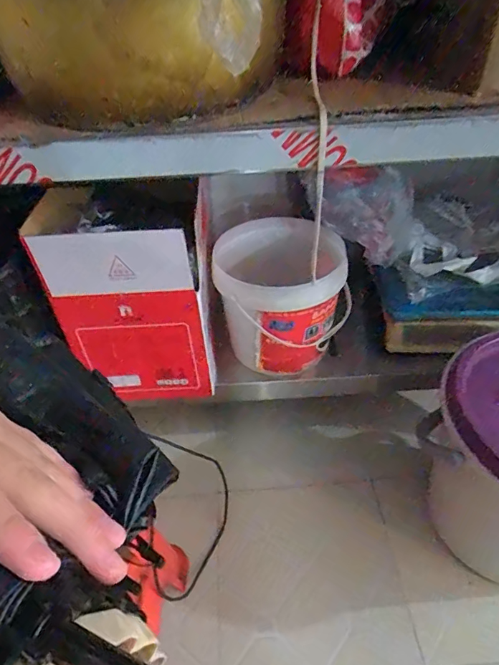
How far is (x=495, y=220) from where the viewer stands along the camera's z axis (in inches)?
33.74

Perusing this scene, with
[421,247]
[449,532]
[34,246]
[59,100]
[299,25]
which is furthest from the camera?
[421,247]

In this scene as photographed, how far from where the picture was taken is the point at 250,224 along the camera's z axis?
34.87 inches

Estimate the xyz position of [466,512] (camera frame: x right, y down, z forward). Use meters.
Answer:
(0.372, 0.308, 0.778)

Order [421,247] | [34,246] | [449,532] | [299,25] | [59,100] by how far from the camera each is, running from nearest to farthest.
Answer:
1. [59,100]
2. [34,246]
3. [299,25]
4. [449,532]
5. [421,247]

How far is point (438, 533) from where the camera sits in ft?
2.578

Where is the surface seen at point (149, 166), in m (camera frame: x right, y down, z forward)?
(-0.120, -0.198, 0.543)

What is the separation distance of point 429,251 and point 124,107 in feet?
2.102

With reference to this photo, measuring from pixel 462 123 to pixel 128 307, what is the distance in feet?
1.569

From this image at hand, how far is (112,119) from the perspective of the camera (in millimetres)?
518

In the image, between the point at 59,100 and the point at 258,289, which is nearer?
the point at 59,100

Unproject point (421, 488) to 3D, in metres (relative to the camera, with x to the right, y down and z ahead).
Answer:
(0.307, 0.278, 0.809)

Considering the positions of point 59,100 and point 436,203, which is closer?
point 59,100

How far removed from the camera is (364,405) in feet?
2.734

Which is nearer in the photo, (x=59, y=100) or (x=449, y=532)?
(x=59, y=100)

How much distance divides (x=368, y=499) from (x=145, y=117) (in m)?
0.725

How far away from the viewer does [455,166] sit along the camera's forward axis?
78.0 centimetres

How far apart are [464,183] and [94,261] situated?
644 mm

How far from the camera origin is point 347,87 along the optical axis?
0.662 metres

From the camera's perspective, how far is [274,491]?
2.879 feet

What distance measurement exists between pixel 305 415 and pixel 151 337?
0.345 meters

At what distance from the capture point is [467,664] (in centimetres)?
67.6

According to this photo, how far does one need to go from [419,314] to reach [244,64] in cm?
53.6
